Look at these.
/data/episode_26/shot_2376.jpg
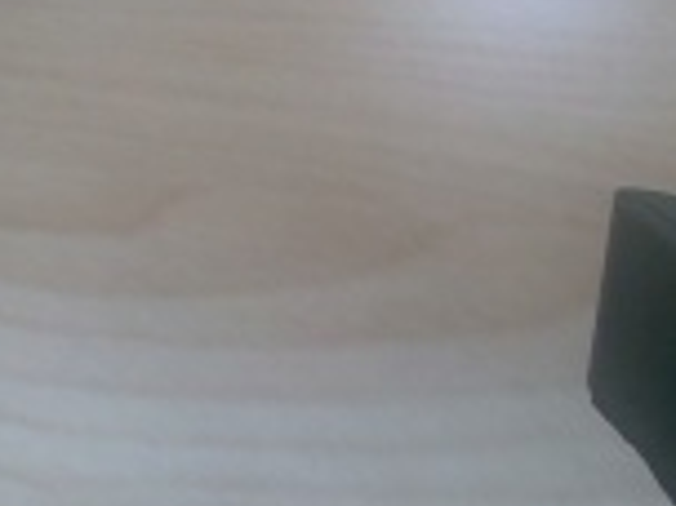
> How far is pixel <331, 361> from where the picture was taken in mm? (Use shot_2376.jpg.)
179 millimetres.
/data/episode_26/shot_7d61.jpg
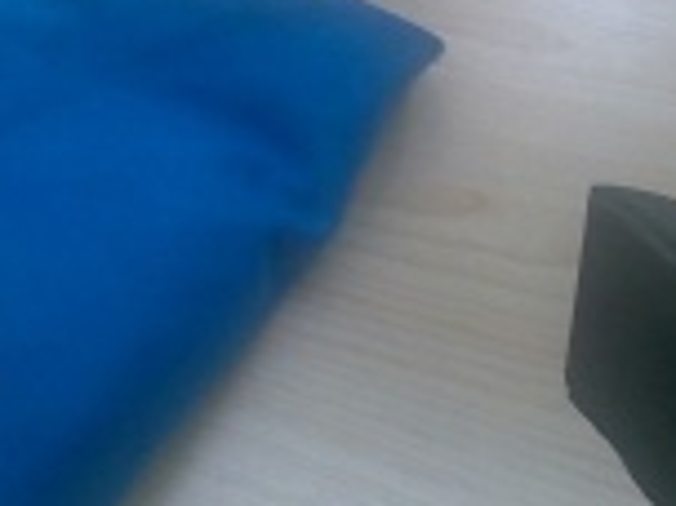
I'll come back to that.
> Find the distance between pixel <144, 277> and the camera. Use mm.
186 millimetres.
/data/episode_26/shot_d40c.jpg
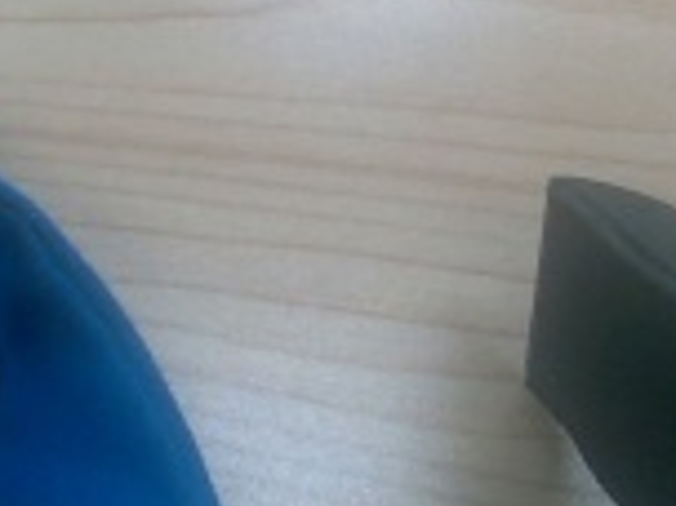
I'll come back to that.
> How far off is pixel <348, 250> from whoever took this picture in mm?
120 millimetres.
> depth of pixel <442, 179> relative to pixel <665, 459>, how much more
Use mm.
47 millimetres.
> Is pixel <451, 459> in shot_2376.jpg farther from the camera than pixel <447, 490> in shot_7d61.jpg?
No.
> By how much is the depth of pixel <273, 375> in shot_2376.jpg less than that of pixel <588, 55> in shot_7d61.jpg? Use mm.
90 millimetres.
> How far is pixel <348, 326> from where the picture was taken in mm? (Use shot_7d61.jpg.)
218 millimetres.
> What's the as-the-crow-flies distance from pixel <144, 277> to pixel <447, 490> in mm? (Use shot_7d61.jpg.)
74 millimetres.
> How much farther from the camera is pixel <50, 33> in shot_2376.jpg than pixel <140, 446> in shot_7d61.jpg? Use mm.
41 millimetres.
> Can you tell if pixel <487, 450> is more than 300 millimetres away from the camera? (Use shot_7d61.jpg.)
No.
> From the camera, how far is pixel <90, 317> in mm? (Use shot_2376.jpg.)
182 millimetres.
